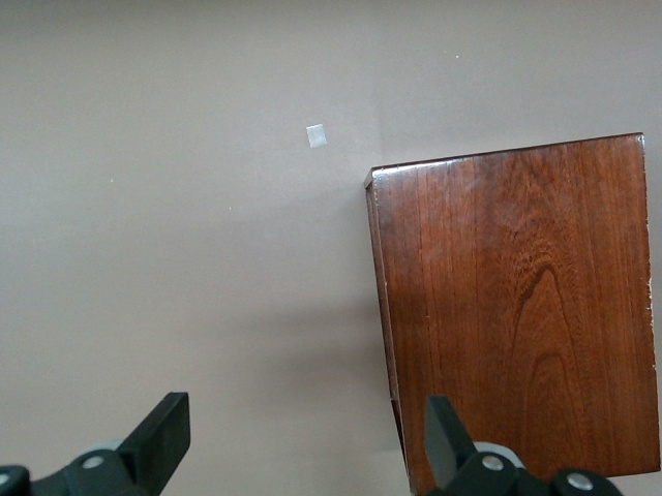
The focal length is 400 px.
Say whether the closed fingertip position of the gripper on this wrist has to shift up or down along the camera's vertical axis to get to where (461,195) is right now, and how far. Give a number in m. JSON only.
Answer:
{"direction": "up", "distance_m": 0.117}

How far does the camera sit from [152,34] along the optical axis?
580mm

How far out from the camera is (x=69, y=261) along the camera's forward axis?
0.618 m

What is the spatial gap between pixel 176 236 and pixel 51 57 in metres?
0.319

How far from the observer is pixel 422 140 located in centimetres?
58.4

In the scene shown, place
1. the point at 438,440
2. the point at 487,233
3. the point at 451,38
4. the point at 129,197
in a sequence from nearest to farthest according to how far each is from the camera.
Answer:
the point at 438,440
the point at 487,233
the point at 451,38
the point at 129,197

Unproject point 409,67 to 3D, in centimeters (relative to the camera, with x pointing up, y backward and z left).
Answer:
(26.7, -57.5, -10.8)

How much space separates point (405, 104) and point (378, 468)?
1.849 ft

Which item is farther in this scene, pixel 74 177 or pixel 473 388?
pixel 74 177

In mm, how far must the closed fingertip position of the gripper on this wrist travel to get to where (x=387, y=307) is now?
243

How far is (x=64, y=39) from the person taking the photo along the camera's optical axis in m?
0.585

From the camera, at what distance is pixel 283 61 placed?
579mm

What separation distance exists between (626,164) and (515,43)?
288 millimetres

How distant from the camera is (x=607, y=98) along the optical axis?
57.1 cm

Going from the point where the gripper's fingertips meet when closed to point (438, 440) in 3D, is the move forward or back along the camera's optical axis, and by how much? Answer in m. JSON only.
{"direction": "back", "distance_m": 0.033}

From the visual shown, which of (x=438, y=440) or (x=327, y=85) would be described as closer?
(x=438, y=440)

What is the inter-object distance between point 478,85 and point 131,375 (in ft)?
2.263

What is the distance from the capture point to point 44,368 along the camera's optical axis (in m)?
0.637

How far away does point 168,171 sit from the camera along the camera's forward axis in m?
0.599

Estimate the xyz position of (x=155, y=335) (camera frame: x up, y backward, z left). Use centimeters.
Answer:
(-13.0, -62.6, 28.0)

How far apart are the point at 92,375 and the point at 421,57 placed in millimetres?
703

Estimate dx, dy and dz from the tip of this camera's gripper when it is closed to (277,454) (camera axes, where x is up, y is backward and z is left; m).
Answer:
(-0.261, -0.475, 0.080)

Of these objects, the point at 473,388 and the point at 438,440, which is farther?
the point at 473,388

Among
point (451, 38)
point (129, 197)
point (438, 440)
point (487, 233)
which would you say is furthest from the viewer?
point (129, 197)

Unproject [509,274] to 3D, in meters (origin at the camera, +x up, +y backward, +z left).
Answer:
(-0.021, -0.389, -0.171)

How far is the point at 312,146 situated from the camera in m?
0.590

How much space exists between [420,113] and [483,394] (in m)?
0.390
